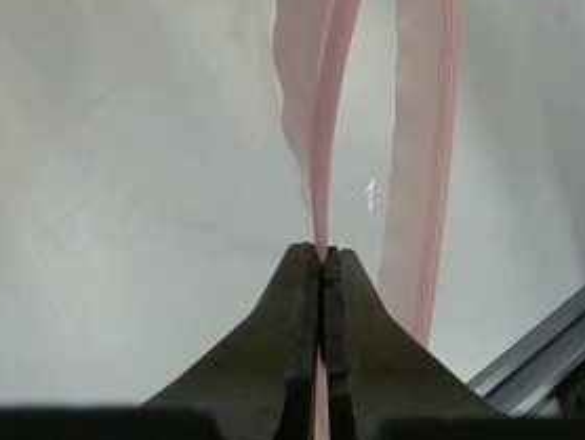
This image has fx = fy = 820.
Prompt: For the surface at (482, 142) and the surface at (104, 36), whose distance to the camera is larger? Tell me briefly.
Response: The surface at (482, 142) is further.

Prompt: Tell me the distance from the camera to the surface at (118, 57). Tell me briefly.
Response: Roughly 36.8 cm.

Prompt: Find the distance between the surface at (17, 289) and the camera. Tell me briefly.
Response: Around 36.8 cm.

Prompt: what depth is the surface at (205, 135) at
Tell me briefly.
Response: Somewhere near 39.8 cm.

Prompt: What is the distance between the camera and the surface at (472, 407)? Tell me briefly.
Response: The depth is 8.1 cm.

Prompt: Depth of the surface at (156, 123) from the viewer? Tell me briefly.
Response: It's 38.4 cm away.

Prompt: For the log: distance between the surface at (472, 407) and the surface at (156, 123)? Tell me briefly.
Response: Somewhere around 31.9 cm.

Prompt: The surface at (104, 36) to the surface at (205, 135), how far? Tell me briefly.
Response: ~6.7 cm

